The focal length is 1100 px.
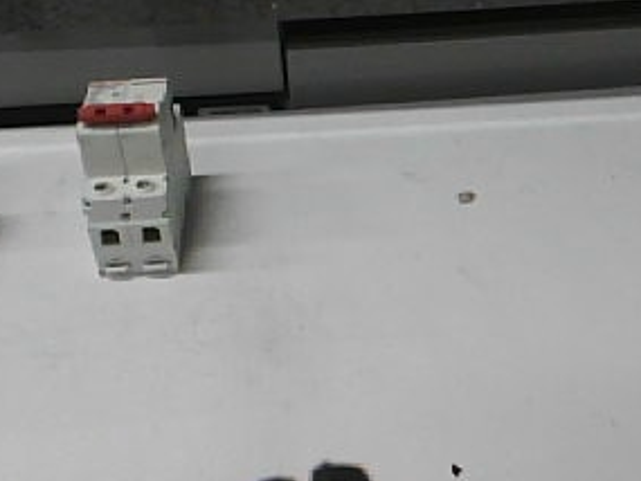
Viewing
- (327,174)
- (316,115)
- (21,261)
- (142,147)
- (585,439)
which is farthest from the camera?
(316,115)

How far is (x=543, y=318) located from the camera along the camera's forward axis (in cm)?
44.4

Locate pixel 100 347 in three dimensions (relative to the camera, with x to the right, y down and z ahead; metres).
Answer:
(-0.089, 0.043, 0.446)

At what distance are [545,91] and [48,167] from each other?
26.3 centimetres

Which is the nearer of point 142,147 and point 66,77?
point 142,147

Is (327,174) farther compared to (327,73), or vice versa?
(327,73)

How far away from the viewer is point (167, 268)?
47.9 centimetres

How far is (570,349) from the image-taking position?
42.9 cm

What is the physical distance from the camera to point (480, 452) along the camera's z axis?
1.272 ft

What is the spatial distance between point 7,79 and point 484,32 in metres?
0.254

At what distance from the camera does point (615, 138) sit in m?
0.548

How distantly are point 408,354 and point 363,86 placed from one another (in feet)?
0.676

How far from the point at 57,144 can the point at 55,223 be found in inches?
2.76

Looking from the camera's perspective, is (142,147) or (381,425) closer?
(381,425)

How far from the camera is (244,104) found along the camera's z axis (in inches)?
23.54

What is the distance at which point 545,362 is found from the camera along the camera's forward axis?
42.3 cm

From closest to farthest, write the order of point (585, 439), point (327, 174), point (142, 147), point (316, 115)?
1. point (585, 439)
2. point (142, 147)
3. point (327, 174)
4. point (316, 115)

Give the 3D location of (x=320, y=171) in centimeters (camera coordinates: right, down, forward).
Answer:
(0.0, -3.4, 54.2)

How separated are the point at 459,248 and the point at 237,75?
0.566 ft

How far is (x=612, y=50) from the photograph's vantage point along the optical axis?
0.582m

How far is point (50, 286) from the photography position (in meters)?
0.481

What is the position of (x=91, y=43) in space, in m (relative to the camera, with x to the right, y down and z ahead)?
(-0.119, -0.102, 0.572)

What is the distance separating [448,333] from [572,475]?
0.083 meters
